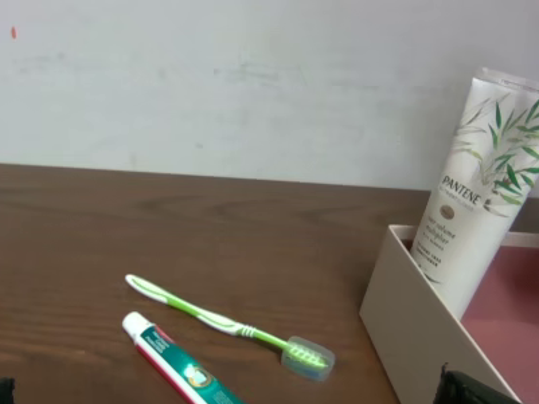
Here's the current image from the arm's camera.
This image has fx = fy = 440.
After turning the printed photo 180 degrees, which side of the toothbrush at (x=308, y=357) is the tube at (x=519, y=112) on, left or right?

left

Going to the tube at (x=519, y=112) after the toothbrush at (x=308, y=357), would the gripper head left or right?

right

